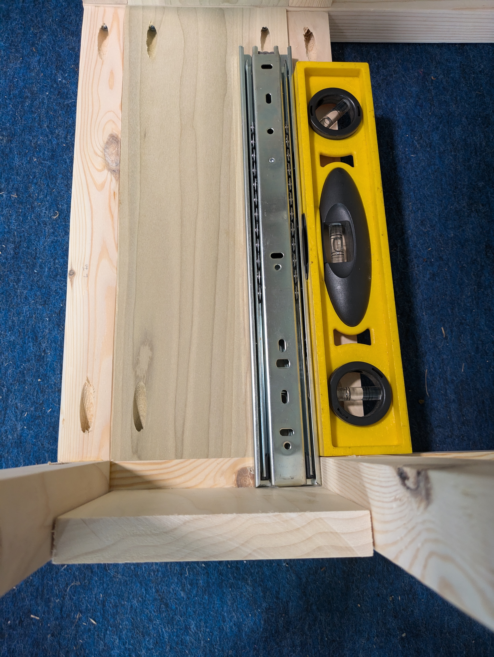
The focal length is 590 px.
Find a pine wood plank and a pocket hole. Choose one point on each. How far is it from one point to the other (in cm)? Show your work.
Pine wood plank: pixel (94, 240), depth ≈ 47.5 cm
Pocket hole: pixel (87, 406), depth ≈ 44.9 cm
Offset across the image ≈ 13.0 cm
Depth offset = 47.5 - 44.9 = 2.6 cm
Straight-line distance = √(offset across the image² + depth offset²) = √(13.0² + 2.6²) = 13.3 cm
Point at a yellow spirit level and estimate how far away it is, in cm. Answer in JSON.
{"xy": [337, 324], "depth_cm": 46.0}
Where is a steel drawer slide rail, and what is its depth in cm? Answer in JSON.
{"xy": [275, 276], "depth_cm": 46.2}
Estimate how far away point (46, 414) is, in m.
0.581
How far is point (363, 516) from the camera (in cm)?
34.3
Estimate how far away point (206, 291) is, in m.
0.477
